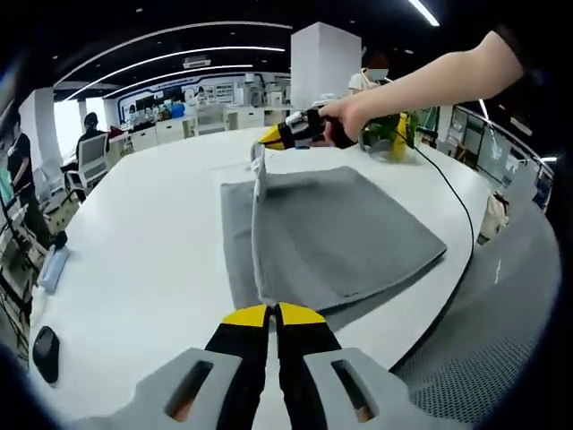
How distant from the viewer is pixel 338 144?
0.312 metres

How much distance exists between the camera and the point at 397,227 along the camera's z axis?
29.9 centimetres

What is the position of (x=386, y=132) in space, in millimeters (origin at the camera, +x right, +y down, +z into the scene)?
(434, -348, 624)

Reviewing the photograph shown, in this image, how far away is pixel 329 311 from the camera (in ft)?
0.606

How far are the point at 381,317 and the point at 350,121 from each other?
28.9cm

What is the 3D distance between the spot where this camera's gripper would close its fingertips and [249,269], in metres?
0.115

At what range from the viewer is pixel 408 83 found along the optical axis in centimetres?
17.8

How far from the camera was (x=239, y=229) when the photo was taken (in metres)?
0.294

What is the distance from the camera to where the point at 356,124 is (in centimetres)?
26.6

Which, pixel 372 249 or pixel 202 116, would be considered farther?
pixel 202 116

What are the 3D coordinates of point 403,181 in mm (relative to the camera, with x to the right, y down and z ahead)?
(382, -113, 487)

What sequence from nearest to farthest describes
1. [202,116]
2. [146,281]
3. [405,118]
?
[146,281]
[405,118]
[202,116]

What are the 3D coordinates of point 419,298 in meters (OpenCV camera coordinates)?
(0.186, 0.107, 0.184)

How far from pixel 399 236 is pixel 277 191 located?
0.257 metres

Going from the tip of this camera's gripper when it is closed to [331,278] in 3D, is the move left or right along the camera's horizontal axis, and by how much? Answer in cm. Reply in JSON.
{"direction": "right", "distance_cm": 6.7}

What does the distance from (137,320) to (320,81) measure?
362.2 centimetres

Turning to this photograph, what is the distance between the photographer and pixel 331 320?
175 mm

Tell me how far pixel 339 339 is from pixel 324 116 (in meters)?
0.346

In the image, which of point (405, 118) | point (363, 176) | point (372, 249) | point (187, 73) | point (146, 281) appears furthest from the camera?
point (187, 73)

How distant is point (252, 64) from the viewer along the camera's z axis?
4.482 m

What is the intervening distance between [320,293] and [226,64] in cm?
658.3

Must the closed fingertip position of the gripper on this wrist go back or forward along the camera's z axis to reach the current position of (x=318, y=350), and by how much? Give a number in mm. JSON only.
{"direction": "back", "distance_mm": 65}

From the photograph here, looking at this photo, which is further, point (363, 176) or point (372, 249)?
point (363, 176)

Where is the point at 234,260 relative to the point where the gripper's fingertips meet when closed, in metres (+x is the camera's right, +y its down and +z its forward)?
(-0.058, 0.006, 0.119)

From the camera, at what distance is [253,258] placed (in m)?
0.232

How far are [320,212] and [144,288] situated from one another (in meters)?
0.306

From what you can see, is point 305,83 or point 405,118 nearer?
point 405,118
